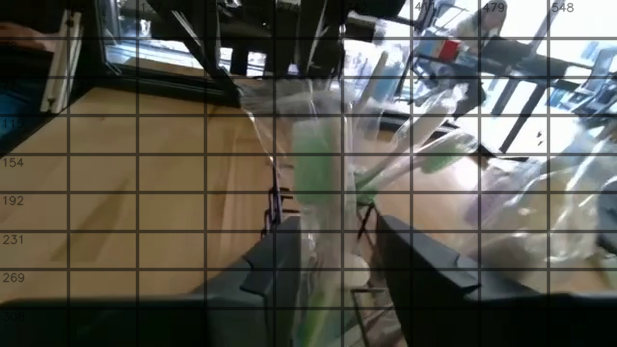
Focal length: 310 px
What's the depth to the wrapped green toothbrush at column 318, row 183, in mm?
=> 104
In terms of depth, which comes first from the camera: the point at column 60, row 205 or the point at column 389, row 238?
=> point at column 389, row 238
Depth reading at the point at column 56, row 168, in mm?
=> 317
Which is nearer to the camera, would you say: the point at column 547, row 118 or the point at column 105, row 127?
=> point at column 105, row 127
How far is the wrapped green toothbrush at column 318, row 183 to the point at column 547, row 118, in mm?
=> 3866
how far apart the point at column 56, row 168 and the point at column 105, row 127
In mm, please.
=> 100
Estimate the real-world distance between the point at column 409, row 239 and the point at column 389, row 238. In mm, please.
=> 9
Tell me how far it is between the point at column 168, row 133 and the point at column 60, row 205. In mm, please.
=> 171
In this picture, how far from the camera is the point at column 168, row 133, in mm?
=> 426
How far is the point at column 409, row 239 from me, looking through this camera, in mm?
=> 82
